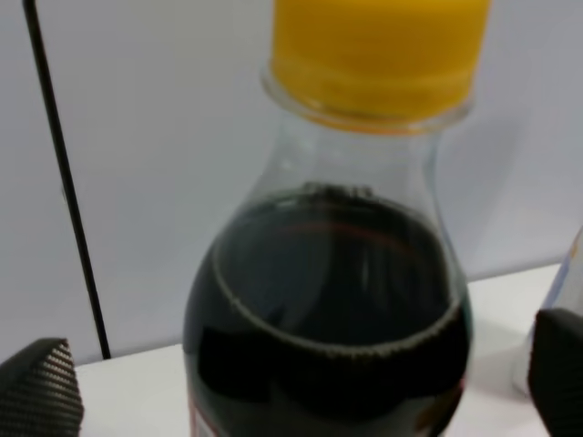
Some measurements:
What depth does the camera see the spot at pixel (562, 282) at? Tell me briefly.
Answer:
From where the picture was taken, the spot at pixel (562, 282) is about 0.303 m away.
